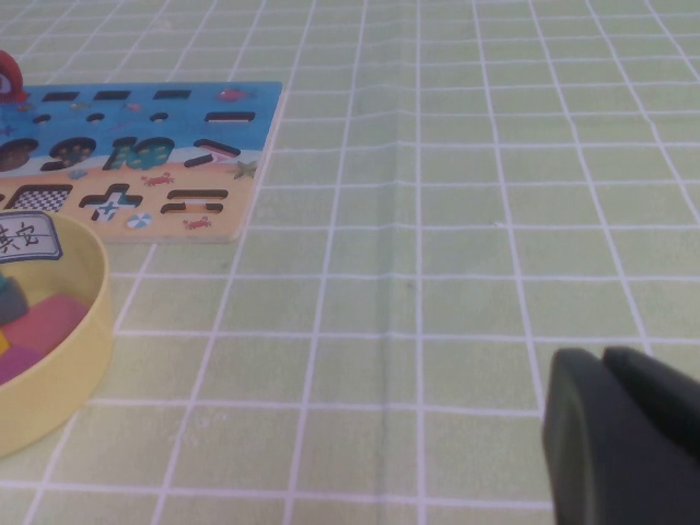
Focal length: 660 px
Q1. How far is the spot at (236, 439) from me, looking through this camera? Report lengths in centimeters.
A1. That's 27.0 centimeters.

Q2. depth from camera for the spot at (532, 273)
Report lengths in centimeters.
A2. Close to 32.4 centimeters.

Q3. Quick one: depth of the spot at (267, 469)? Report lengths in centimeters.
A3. 25.8 centimeters.

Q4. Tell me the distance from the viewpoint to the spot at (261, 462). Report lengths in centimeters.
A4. That's 26.0 centimeters.

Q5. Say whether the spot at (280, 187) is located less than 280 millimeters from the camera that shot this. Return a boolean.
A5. false

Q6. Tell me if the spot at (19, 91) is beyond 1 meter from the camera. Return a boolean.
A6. false

